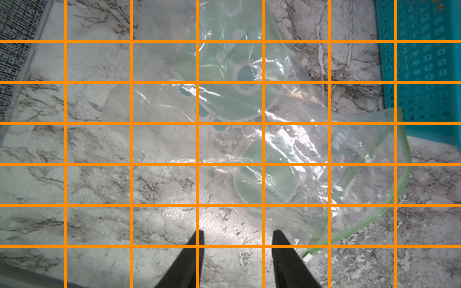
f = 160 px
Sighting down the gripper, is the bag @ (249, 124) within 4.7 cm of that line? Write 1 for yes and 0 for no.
1
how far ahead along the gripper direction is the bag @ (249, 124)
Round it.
Roughly 16 cm
